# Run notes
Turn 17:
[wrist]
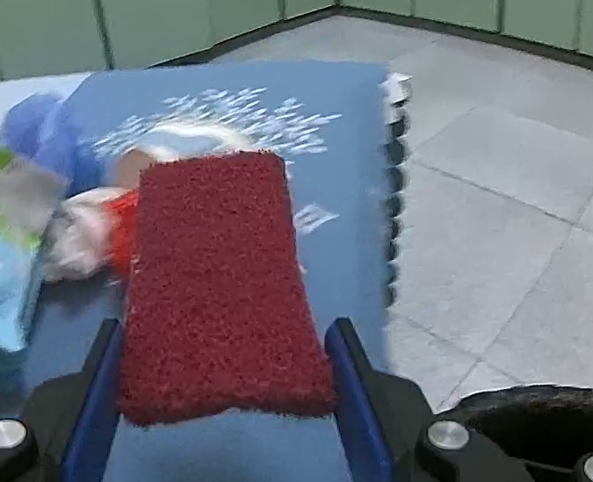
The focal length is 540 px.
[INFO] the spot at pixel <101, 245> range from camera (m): 0.27
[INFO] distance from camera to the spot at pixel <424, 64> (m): 1.97
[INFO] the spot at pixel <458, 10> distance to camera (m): 2.20
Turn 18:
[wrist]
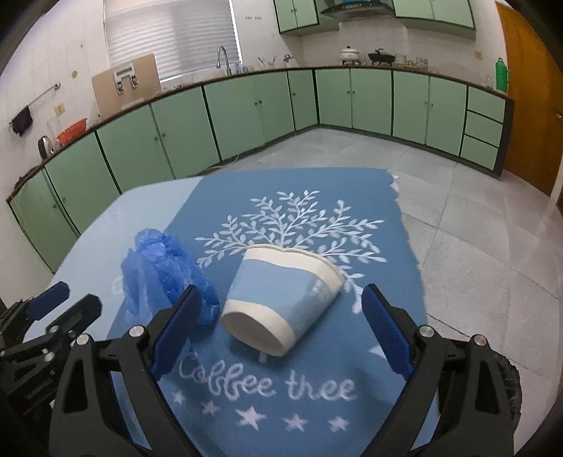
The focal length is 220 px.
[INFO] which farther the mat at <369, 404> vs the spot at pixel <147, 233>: spot at pixel <147, 233>
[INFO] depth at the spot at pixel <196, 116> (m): 1.40
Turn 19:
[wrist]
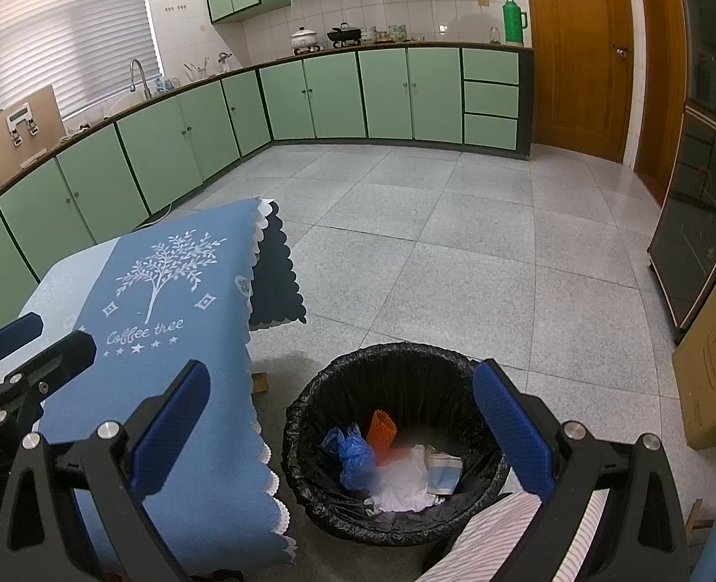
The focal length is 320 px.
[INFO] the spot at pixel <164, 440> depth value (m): 0.07
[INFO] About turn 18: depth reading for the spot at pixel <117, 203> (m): 0.38
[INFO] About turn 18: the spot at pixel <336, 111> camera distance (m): 2.09
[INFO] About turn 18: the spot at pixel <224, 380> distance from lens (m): 0.12
